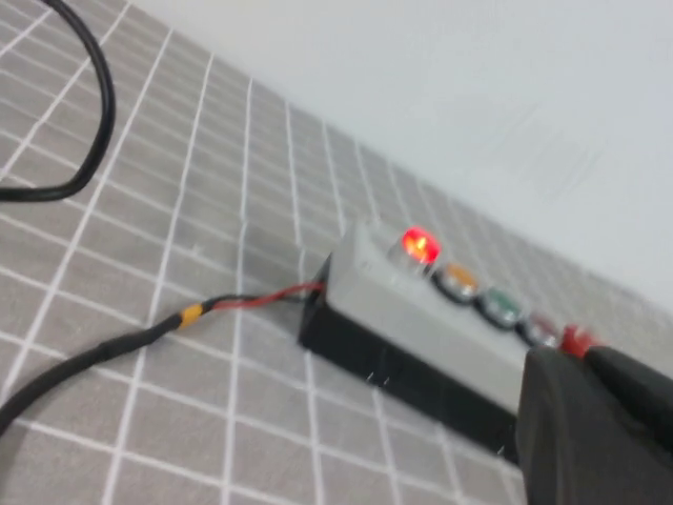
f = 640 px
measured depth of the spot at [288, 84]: 746 mm.
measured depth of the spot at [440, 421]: 405 mm.
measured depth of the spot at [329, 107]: 763 mm.
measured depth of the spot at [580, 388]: 98 mm.
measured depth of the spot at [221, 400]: 314 mm.
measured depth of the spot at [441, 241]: 670 mm.
